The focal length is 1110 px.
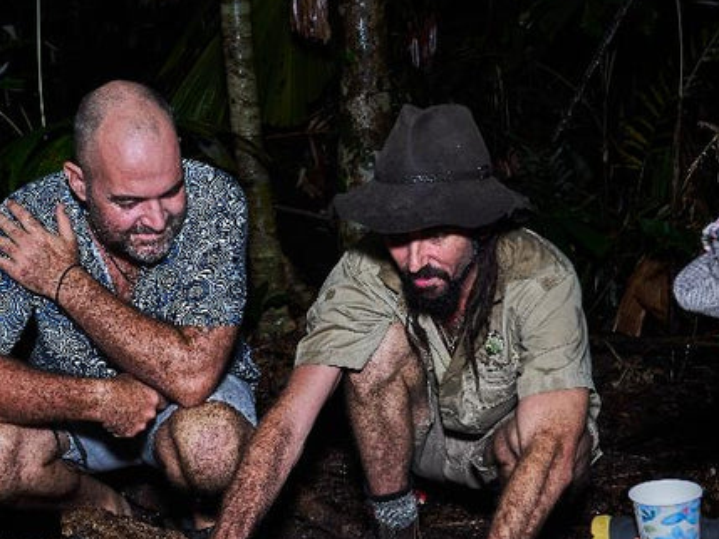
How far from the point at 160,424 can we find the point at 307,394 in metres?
0.60

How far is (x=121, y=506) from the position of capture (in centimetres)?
371

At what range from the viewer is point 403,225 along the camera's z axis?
2.81 m

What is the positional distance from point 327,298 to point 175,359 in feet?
1.57

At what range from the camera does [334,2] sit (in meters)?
4.69

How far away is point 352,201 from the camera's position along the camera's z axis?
288 centimetres

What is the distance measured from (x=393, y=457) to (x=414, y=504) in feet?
0.68

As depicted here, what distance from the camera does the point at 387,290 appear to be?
3182 mm

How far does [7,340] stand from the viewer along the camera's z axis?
3.35 metres

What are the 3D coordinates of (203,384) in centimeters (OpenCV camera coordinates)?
(-46, 34, 322)

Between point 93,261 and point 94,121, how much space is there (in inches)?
19.1

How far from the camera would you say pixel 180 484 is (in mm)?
3392

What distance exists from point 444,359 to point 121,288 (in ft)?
3.38

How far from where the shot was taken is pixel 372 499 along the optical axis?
3.35m

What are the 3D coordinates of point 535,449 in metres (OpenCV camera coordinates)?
(0.45, 0.46, 2.86)

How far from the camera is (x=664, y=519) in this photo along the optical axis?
232 cm

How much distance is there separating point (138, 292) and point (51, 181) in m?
0.47

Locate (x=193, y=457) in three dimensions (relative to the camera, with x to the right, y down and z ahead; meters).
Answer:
(-0.50, 0.57, 3.29)
